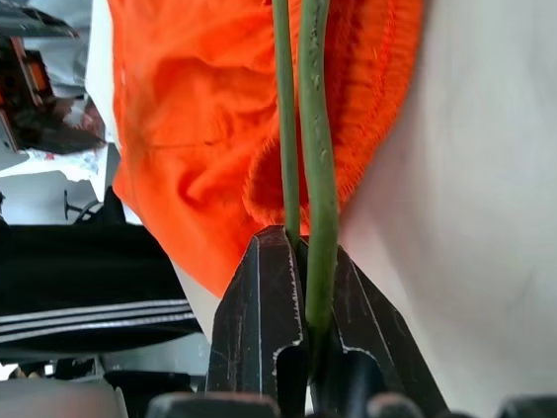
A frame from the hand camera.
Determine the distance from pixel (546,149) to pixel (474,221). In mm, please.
23 mm
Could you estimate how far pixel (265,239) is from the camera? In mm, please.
82 mm
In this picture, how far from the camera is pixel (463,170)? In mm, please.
101 mm
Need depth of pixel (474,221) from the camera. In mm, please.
99 mm
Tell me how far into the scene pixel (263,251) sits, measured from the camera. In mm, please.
76 mm
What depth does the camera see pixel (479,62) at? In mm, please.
96 mm
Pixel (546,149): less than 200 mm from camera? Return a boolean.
true
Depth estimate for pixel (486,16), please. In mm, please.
95 mm
